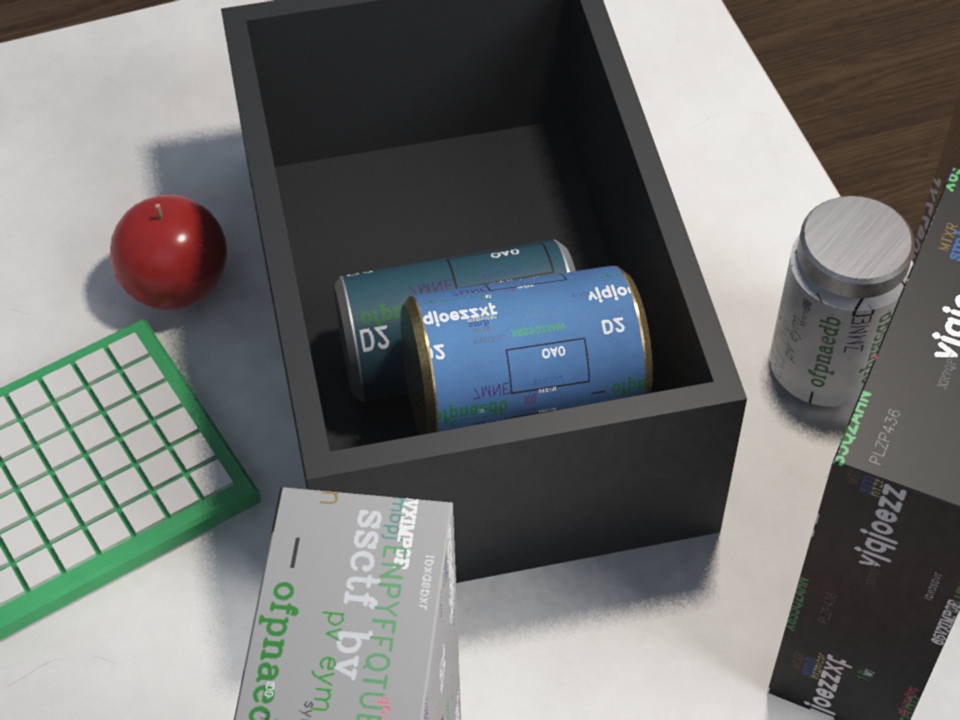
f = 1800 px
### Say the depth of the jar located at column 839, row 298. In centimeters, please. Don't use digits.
eighty-eight centimetres

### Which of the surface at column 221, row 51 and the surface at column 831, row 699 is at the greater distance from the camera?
the surface at column 221, row 51

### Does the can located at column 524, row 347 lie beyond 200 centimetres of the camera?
no

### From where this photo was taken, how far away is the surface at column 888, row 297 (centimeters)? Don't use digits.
eighty-eight centimetres

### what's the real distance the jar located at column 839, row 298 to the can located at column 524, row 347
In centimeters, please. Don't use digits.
sixteen centimetres

